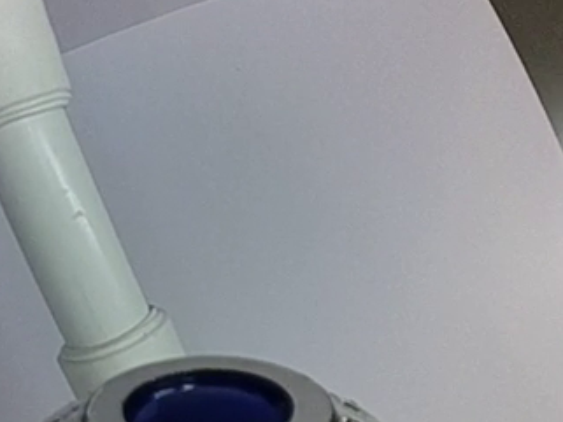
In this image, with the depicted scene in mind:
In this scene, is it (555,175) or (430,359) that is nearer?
(430,359)

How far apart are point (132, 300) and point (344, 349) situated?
0.520m

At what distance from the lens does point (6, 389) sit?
0.586 meters

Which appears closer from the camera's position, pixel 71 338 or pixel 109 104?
pixel 71 338

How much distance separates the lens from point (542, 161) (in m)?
0.731

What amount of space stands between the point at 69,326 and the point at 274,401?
101 mm

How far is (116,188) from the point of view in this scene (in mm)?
643

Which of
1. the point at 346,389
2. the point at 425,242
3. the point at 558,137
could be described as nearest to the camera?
the point at 346,389

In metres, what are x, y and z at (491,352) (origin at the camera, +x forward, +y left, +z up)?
(0.673, -0.251, -0.163)

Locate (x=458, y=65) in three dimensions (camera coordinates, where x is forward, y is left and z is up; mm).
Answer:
(736, -227, 185)

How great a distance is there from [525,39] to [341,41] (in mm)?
315

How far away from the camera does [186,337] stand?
62.5 centimetres

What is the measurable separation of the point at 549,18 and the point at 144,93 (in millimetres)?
624

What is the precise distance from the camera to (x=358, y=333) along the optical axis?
0.653 m

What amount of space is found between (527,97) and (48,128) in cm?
72.6

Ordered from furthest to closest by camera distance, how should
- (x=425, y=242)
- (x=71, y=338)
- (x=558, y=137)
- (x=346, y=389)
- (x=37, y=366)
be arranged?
1. (x=558, y=137)
2. (x=425, y=242)
3. (x=346, y=389)
4. (x=37, y=366)
5. (x=71, y=338)

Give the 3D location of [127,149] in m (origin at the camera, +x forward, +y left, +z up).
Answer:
(0.653, 0.170, 0.069)

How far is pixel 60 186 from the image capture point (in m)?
0.144

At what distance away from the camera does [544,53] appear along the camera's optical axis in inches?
32.75

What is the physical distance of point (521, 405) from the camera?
26.27 inches

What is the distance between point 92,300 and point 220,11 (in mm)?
612

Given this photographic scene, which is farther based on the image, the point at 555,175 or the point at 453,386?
the point at 555,175

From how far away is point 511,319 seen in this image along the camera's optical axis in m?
0.684
